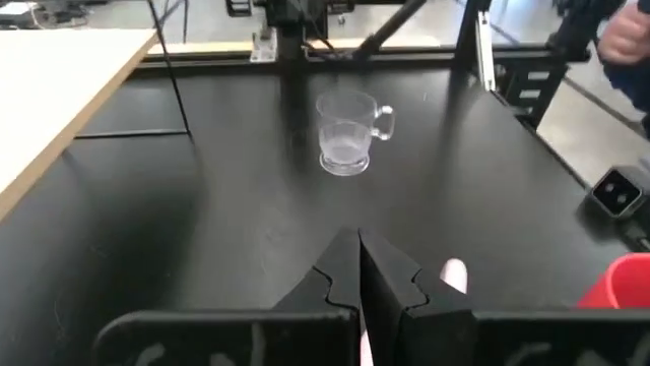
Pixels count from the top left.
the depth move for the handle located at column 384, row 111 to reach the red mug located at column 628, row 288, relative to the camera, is closer
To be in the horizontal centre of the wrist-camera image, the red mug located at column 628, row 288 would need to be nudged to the left.
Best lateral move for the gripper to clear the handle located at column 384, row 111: left.
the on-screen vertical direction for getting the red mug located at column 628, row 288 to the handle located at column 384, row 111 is up
